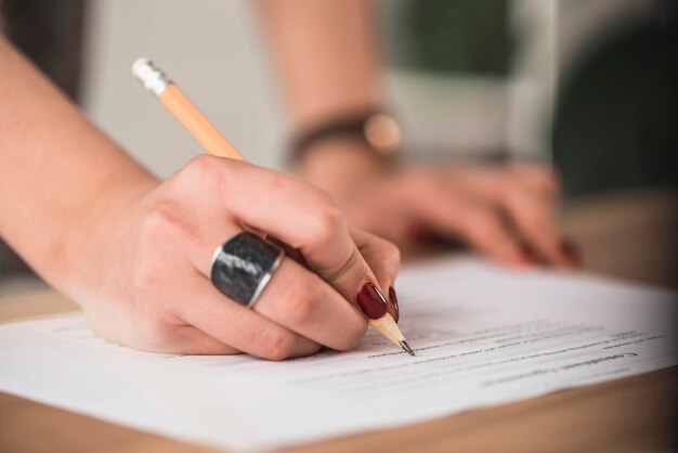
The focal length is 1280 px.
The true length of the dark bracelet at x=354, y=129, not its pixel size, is 6.4cm.
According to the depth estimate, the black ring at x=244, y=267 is 37.9cm from the camera.
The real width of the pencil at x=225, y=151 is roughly 0.7cm.
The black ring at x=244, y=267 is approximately 2.0cm in width.
